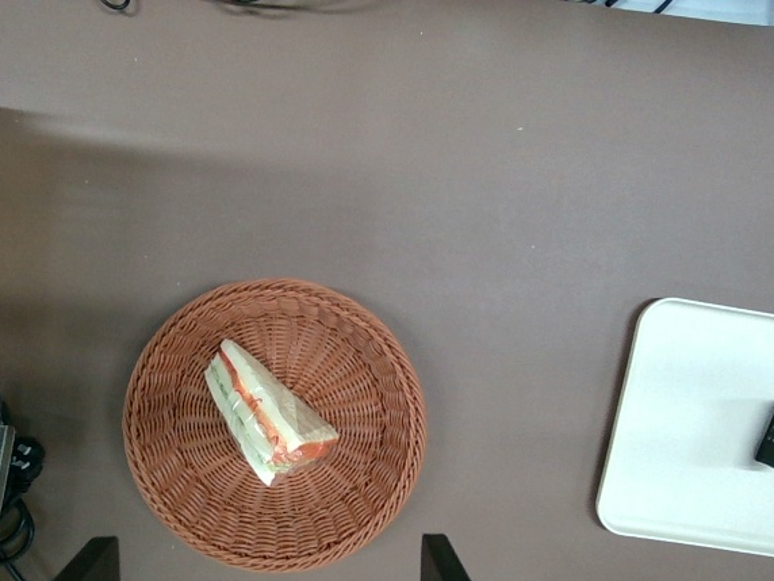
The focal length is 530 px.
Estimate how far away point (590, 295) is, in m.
0.555
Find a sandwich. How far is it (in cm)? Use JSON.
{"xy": [267, 419], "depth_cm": 45.1}
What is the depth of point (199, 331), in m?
0.518
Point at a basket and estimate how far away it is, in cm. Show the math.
Pixel: (186, 508)
Edge pixels: (122, 425), (425, 425)
Apparent size = 425 - 122 = 303 px
True size ~ 29.1 cm
Depth = focal length * true size / apparent size = 530 * 29.1 / 303 = 50.9 cm
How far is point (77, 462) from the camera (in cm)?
56.3
